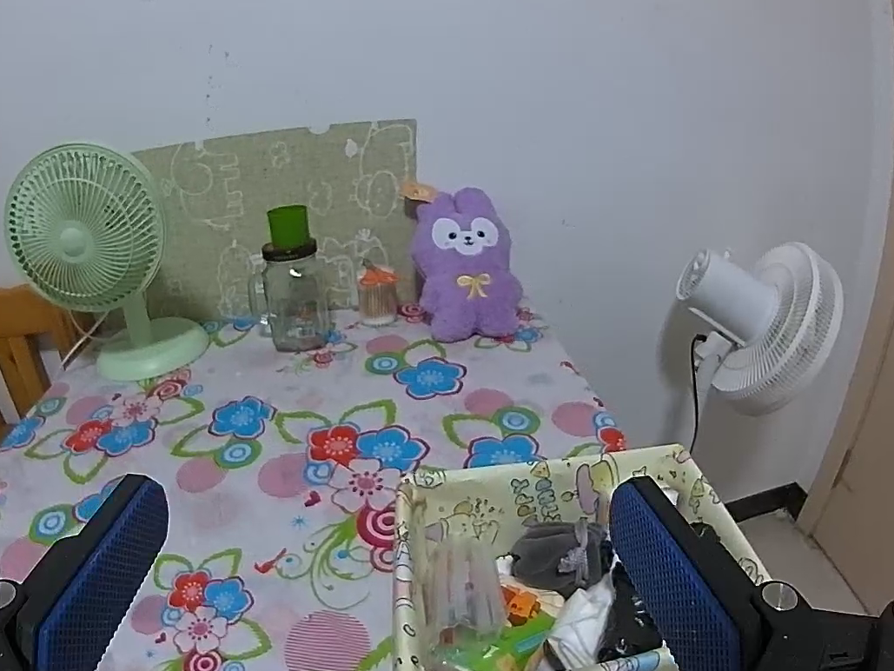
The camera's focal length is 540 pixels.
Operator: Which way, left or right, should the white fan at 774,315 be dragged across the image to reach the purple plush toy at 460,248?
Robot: left
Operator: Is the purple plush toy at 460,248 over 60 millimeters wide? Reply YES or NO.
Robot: YES
